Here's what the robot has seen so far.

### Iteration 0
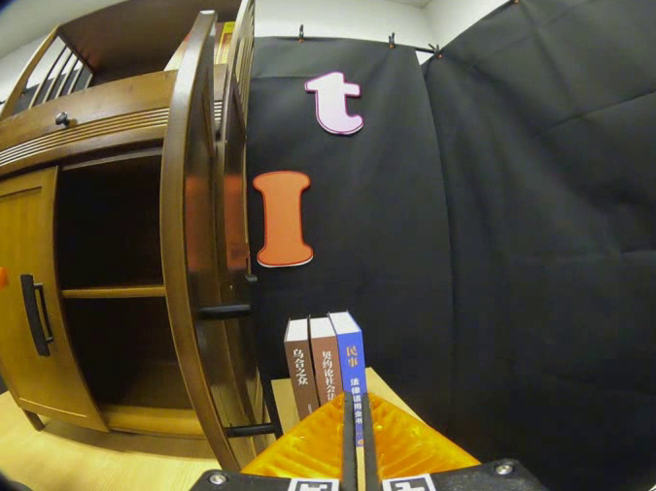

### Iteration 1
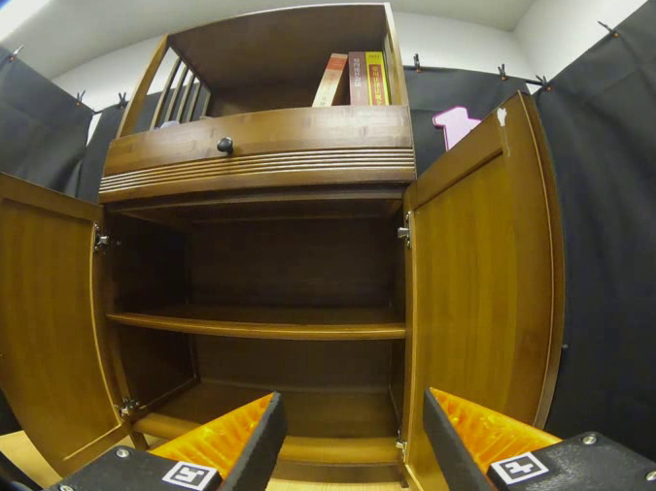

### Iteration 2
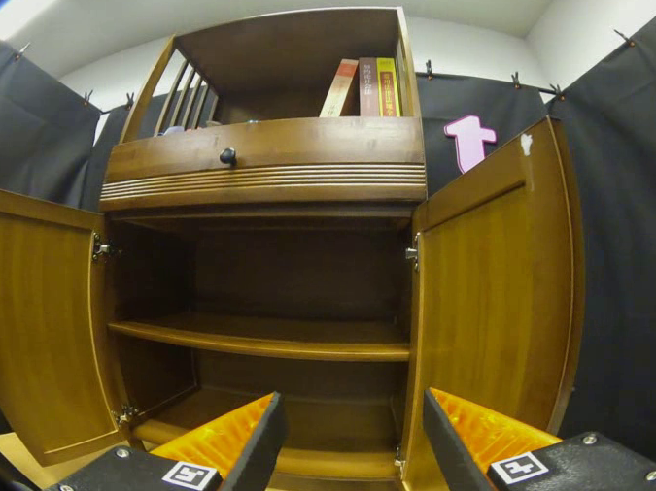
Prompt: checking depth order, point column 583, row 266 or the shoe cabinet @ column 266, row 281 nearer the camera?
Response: Comparing point column 583, row 266 and the shoe cabinet @ column 266, row 281, the smaller distance from the camera belongs to point column 583, row 266.

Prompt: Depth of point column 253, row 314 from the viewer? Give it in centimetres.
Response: The photo places point column 253, row 314 at a depth of 81.6 centimeters.

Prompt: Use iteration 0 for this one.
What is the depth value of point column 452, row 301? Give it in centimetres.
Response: The photo places point column 452, row 301 at a depth of 103.0 centimeters.

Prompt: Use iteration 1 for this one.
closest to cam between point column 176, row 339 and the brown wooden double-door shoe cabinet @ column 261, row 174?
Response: For point column 176, row 339 versus the brown wooden double-door shoe cabinet @ column 261, row 174, closer to the camera is the brown wooden double-door shoe cabinet @ column 261, row 174.

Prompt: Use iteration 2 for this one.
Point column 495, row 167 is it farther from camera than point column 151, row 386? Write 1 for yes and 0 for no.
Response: 0

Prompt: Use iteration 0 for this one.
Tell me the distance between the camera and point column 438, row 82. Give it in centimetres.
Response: Looking through the camera, point column 438, row 82 is about 106.9 centimeters away.

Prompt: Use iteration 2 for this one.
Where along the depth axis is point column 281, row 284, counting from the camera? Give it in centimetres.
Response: Seen from the camera, point column 281, row 284 lies at a depth of 81.8 centimeters.

